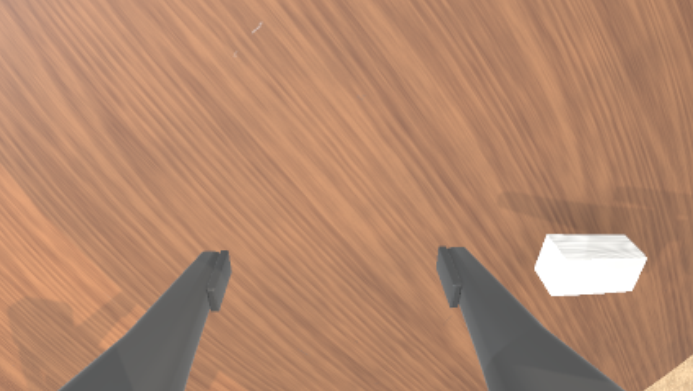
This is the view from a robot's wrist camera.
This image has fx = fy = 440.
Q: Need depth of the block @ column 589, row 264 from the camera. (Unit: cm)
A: Approximately 22.6 cm
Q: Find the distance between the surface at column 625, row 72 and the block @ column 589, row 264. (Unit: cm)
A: Approximately 10.9 cm
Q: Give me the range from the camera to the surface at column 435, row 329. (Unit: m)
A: Approximately 0.279 m
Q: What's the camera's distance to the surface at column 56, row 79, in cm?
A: Approximately 19.1 cm
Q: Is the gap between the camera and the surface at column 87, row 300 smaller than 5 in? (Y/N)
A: N
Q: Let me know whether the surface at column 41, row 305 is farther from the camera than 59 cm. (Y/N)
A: N
